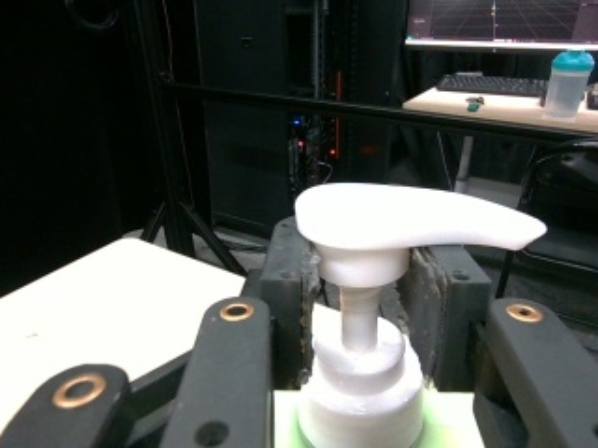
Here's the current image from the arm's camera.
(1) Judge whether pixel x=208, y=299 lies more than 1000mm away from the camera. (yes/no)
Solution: no
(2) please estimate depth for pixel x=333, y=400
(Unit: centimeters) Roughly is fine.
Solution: 9cm
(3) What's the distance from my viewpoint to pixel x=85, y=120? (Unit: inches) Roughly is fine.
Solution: 55in
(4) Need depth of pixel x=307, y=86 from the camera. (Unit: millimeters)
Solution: 2059mm
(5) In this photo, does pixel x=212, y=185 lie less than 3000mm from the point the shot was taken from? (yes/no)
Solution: yes
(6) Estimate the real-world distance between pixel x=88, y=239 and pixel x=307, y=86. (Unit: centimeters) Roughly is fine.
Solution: 123cm
